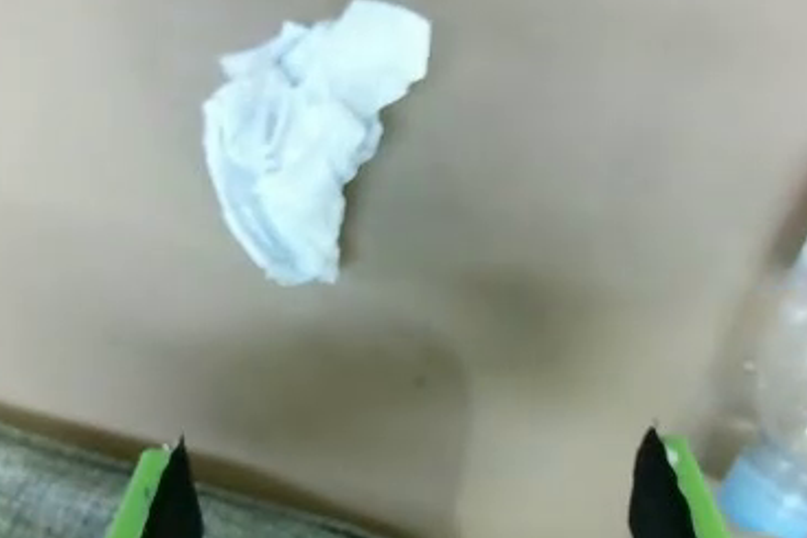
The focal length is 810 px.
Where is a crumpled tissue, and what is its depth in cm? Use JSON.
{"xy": [301, 135], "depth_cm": 17.5}
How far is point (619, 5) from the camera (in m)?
0.201
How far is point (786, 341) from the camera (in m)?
0.194
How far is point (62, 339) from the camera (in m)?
0.224
